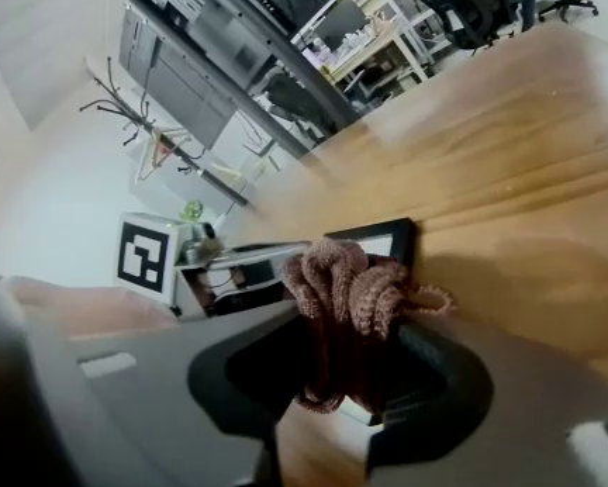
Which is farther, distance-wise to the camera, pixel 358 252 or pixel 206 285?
pixel 206 285

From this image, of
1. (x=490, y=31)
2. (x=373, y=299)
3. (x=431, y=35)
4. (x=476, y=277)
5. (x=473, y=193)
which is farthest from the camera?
(x=431, y=35)

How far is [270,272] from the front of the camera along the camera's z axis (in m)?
0.209

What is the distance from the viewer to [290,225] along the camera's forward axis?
0.396m

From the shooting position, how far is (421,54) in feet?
5.651

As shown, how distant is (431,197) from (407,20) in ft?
10.189

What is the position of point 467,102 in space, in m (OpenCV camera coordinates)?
(0.196, -0.167, 0.174)

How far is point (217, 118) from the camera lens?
0.761m

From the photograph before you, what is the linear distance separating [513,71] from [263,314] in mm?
352

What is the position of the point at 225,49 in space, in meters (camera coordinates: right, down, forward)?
(-0.256, -0.542, 0.463)

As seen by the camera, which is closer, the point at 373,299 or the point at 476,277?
the point at 373,299

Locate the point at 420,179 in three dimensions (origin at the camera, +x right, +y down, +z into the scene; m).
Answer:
(0.118, -0.063, 0.190)

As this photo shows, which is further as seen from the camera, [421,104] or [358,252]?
[421,104]

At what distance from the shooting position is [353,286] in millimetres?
95

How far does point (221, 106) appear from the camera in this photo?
2.266ft

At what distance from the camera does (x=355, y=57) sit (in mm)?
1586

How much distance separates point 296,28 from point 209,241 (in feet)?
1.766

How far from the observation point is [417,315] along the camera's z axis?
0.082m

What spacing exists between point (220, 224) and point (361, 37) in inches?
89.56

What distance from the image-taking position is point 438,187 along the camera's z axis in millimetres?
167

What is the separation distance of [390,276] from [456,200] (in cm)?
11.2

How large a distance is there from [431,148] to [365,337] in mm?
214

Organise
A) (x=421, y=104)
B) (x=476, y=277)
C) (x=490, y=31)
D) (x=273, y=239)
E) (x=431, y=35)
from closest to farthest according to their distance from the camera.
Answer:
(x=476, y=277) → (x=421, y=104) → (x=273, y=239) → (x=490, y=31) → (x=431, y=35)
